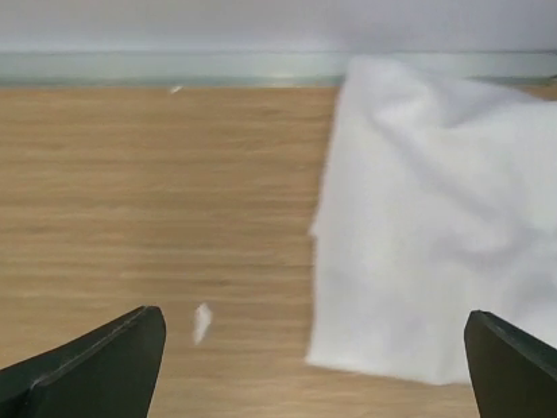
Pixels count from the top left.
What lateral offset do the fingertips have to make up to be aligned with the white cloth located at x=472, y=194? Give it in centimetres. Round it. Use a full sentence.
Relative to the jaws, the side-to-side position of the white cloth located at x=472, y=194 is 11 cm right.
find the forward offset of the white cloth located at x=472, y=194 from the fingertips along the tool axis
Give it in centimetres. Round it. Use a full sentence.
The forward offset of the white cloth located at x=472, y=194 from the gripper's fingertips along the tool axis is 20 cm.
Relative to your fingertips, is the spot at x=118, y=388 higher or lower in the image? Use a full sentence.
In the image, the spot at x=118, y=388 appears lower than the fingertips.
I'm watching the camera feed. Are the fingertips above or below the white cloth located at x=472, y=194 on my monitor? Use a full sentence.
In the photo, the fingertips are below the white cloth located at x=472, y=194.
